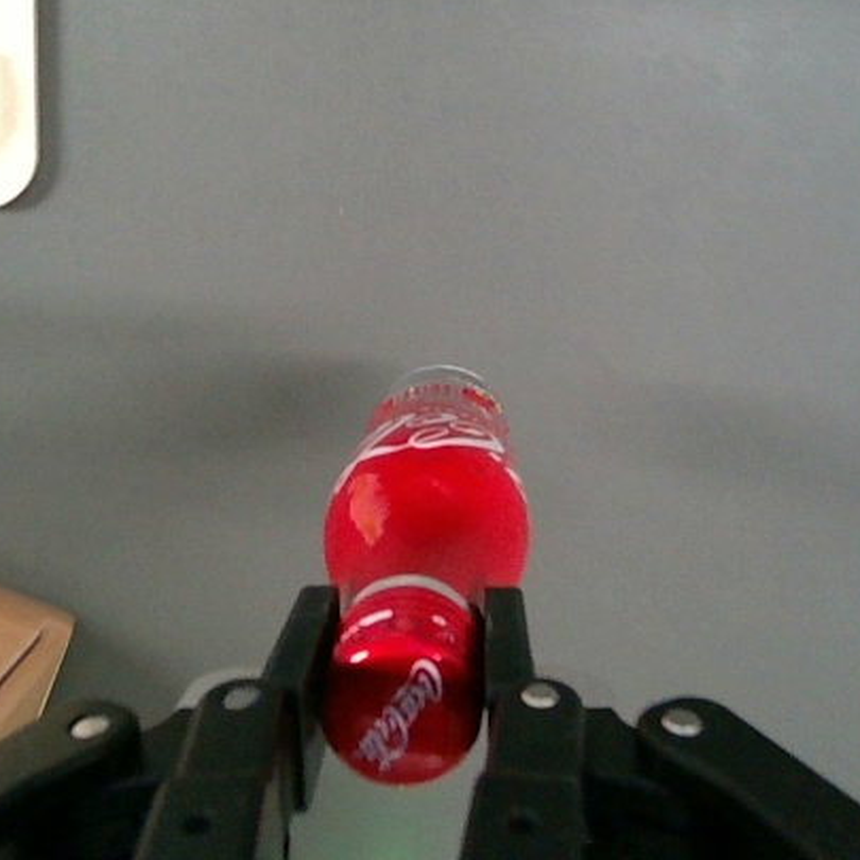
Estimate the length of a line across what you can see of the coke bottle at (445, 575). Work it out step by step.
Actual span ≈ 4.1 cm
Edge pixels: (328, 573), (520, 577)
Span in the image = sqrt((520 - 328)^2 + (577 - 573)^2) = 192 px
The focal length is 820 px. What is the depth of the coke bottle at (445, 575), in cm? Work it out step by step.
Distance from the camera = focal length * actual span / span in the image = 820 * 4.1 / 192 = 17.5 cm
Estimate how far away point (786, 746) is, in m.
0.58
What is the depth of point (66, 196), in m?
0.47
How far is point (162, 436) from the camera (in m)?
0.51
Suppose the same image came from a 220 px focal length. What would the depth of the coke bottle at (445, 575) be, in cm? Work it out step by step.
Distance from the camera = focal length * actual span / span in the image = 220 * 4.1 / 192 = 4.7 cm
